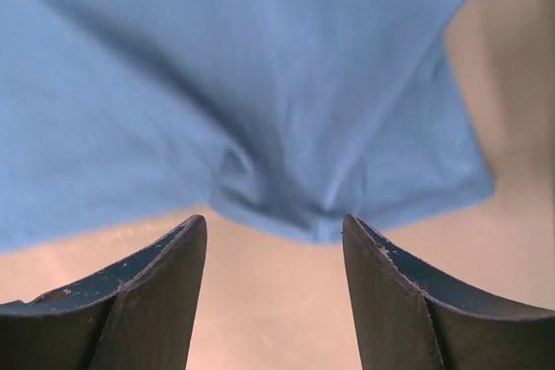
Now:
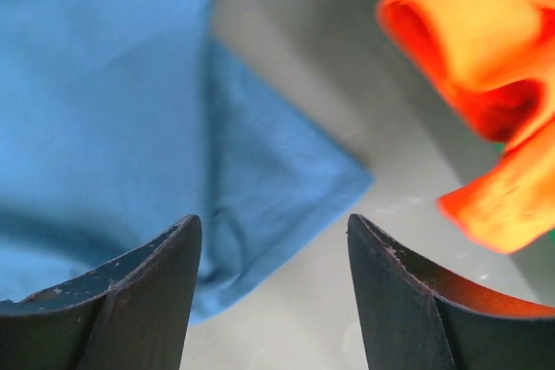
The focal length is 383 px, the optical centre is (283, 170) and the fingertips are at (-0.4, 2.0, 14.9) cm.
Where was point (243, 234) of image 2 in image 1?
[366, 189]
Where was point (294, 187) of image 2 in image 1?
[428, 170]
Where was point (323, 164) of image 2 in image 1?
[461, 162]
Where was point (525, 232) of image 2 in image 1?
out of view
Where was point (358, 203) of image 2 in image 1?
[472, 206]
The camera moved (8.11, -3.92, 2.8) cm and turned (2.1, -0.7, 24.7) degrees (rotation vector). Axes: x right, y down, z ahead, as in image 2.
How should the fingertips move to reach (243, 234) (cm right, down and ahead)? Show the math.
Same point in image 1: (366, 189)
Lens distortion: small
Corrected for the turn = (366, 189) rotated by (-2.1, 0.7, -24.7) degrees = (374, 165)
Parallax in x = 374 - 243 = 131 px
Pixels from centre = 374 - 283 = 91 px
Depth = (focal length · move right - pixels from centre · move ahead) / parallax = (383 · 8.11 - 91 · 2.8) / 131 = (3106.13 - 254.8) / 131 = 2851.33 / 131 = 21.8 cm
Right of the camera = (x - centre x) · depth / focal length = (243 - 283) · 21.8 / 383 = -2.3 cm
Down from the camera = (y - centre y) · depth / focal length = (234 - 170) · 21.8 / 383 = 3.6 cm
From the fingertips = (right, down, depth) - fingertips = (-2.3, 3.6, 21.8) - (-0.4, 2.0, 14.9) = (-1.9, 1.6, 6.9) cm
If I closed now, would that point be between the fingertips? no
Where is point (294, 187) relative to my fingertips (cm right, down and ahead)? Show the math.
Same point in image 1: (428, 170)
Lens distortion: small
Corrected for the turn = (428, 170) rotated by (-2.1, 0.7, -24.7) degrees = (423, 122)
Parallax in x = 423 - 294 = 129 px
Pixels from centre = 423 - 283 = 140 px
Depth = (focal length · move right - pixels from centre · move ahead) / parallax = (383 · 8.11 - 140 · 2.8) / 129 = (3106.13 - 392) / 129 = 2714.13 / 129 = 21.0 cm
Right of the camera = (x - centre x) · depth / focal length = (294 - 283) · 21.0 / 383 = 0.6 cm
Down from the camera = (y - centre y) · depth / focal length = (187 - 170) · 21.0 / 383 = 0.9 cm
From the fingertips = (right, down, depth) - fingertips = (0.6, 0.9, 21.0) - (-0.4, 2.0, 14.9) = (1.0, -1.1, 6.1) cm
If I closed now, would that point be between the fingertips? no
